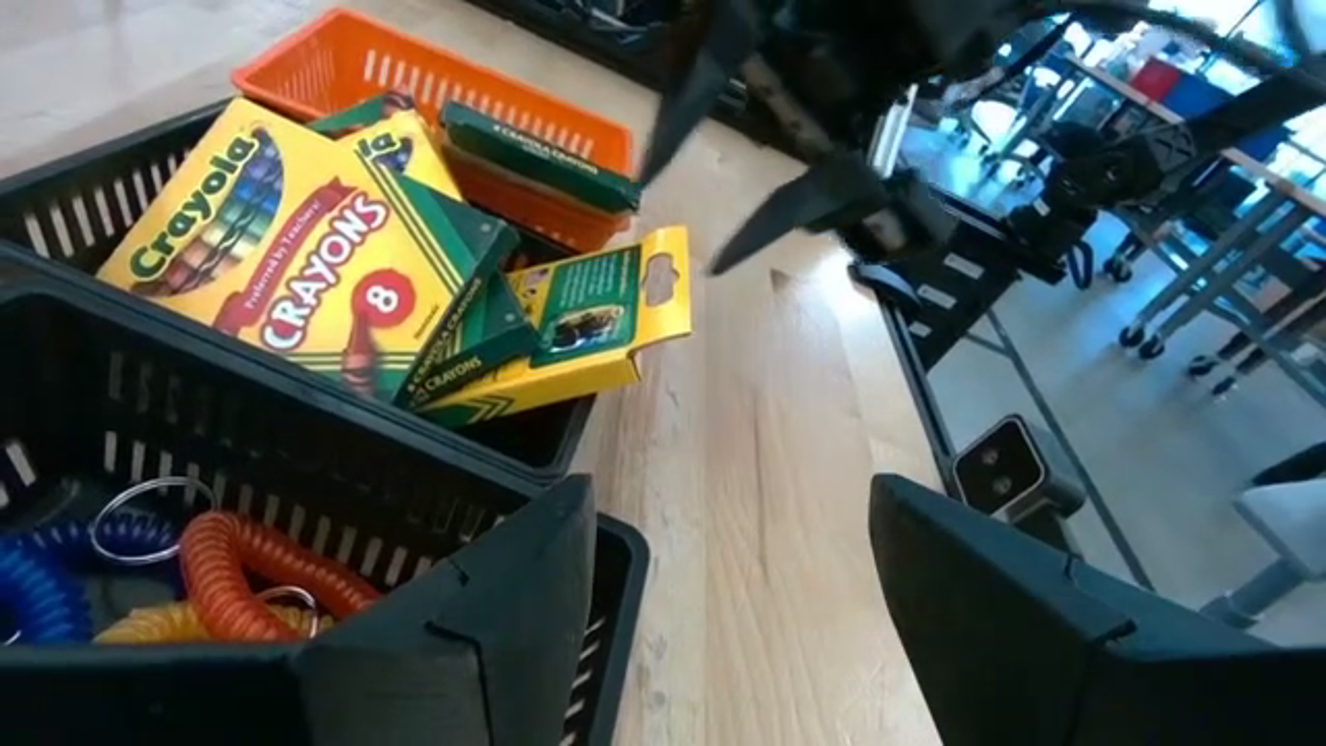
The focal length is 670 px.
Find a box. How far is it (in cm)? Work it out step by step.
Pixel: (293, 245)
Edges: (166, 186), (459, 323)
Size in the image = √((459 - 166)² + (323 - 186)²) = 323 px
Actual size ≈ 9.8 cm
Depth = focal length × actual size / size in the image = 670 × 9.8 / 323 = 20.3 cm
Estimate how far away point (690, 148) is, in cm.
55.5
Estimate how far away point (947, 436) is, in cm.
38.7
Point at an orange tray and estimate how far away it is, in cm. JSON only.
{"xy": [347, 59], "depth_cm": 30.7}
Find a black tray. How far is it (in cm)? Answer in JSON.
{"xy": [52, 224], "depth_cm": 17.7}
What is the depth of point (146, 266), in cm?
18.9
